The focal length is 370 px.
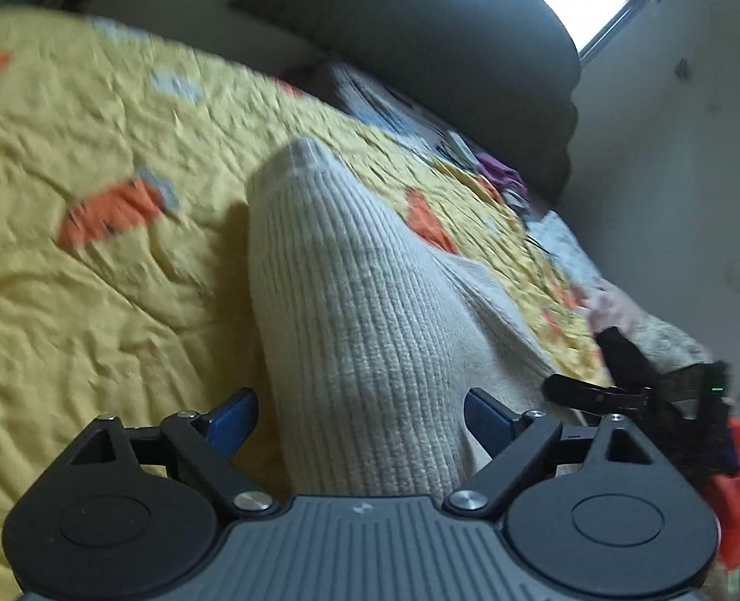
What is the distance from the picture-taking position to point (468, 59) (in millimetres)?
1268

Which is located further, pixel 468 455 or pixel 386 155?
pixel 386 155

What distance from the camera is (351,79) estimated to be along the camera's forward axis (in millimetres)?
970

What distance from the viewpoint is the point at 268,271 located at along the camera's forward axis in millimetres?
175

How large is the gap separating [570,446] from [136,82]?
454 millimetres

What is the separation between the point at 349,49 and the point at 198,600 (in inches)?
58.14

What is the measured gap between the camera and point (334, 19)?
1.024 m

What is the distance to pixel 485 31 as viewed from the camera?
1163mm

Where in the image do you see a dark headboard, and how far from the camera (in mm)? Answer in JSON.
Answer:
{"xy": [438, 52], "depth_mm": 1222}

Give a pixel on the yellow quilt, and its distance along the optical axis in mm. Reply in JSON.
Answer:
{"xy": [95, 282], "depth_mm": 152}

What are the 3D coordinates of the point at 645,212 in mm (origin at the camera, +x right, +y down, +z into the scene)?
(1631, -526, 1676)

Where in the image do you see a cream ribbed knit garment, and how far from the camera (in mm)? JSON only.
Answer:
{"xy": [361, 312], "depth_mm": 144}

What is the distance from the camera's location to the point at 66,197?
161 mm

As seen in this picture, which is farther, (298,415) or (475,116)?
(475,116)

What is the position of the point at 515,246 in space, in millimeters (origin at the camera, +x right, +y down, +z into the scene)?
(299, -111, 706)

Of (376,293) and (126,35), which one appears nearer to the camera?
(376,293)

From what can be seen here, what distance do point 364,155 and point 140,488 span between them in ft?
1.718

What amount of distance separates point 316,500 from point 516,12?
1741 millimetres

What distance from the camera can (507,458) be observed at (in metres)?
0.074

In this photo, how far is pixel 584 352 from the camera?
1.820ft
